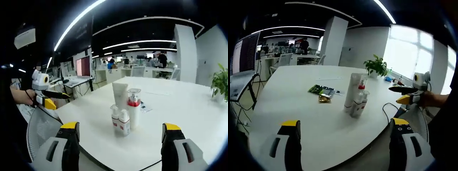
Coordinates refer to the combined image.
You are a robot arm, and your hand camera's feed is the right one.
Depth estimate for the gold packet at (324, 98), please.
A. 26 cm
B. 39 cm
B
Can you see whether the green packet at (316, 88) or the red collar at (361, 86) is farther from the camera?
A. the green packet
B. the red collar
A
distance from camera to the potted plant at (376, 66)?
A. 101 cm
B. 172 cm
C. 291 cm
A
